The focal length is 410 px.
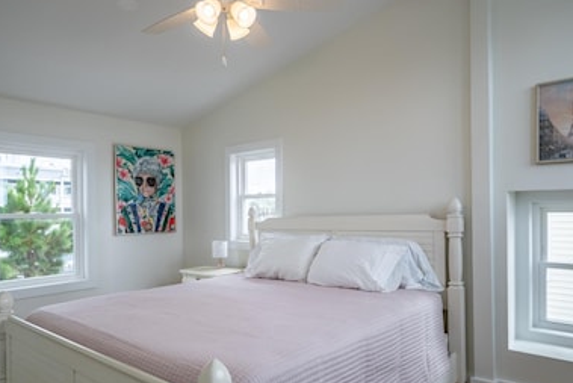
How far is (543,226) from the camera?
106 inches

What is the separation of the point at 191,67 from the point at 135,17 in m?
0.80

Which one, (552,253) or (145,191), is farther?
(145,191)

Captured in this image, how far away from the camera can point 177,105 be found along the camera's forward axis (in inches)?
169

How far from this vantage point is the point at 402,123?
3.11 m

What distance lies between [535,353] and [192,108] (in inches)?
145

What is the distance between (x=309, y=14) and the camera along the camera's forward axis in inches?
127

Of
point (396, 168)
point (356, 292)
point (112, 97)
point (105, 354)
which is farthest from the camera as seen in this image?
point (112, 97)

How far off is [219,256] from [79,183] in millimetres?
1517

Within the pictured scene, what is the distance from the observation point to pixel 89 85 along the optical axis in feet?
11.8

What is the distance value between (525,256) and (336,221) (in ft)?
4.45

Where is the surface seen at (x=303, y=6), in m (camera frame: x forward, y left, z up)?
(2.11, -0.09, 0.91)

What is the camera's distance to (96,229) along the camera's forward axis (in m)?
4.08

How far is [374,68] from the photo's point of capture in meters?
3.29

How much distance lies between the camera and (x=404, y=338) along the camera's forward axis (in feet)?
6.72

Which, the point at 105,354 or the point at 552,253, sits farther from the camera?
the point at 552,253

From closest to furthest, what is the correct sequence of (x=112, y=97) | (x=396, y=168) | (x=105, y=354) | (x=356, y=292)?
(x=105, y=354) → (x=356, y=292) → (x=396, y=168) → (x=112, y=97)

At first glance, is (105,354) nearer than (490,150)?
Yes

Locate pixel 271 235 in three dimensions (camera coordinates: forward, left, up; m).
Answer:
(3.76, 0.13, -0.41)

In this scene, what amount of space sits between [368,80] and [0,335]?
296 centimetres

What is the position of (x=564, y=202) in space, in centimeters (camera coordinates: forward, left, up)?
(260, -179, -7)

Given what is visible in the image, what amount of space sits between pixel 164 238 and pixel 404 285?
2958 mm

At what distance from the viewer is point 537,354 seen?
96.2 inches
